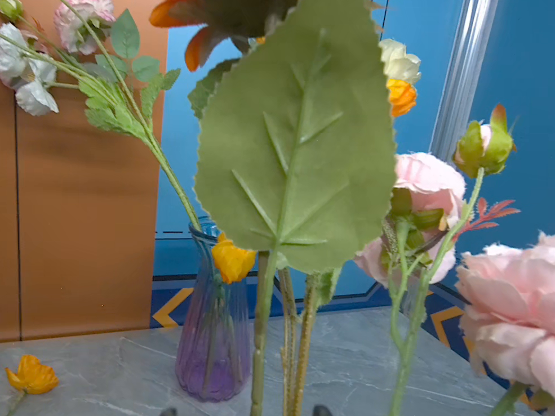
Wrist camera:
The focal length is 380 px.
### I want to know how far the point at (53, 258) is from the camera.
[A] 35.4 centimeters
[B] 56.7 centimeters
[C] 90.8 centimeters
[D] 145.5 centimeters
B

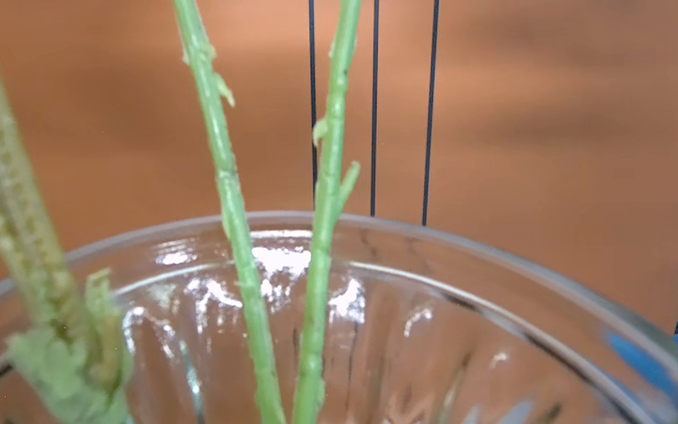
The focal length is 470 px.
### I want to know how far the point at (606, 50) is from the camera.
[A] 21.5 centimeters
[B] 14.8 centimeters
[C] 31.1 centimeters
C

